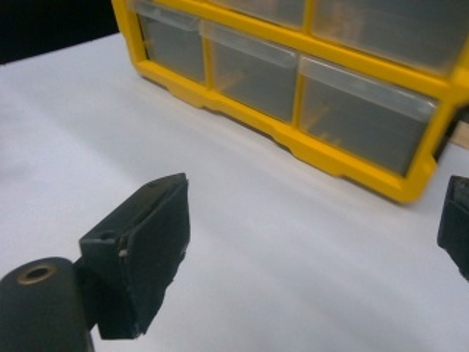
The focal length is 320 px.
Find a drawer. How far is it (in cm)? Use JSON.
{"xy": [364, 115], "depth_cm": 26.8}
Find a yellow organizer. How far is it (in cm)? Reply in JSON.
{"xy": [348, 75], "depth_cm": 25.0}
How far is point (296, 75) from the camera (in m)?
0.286
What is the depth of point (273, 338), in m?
0.203
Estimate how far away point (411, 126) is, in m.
0.249
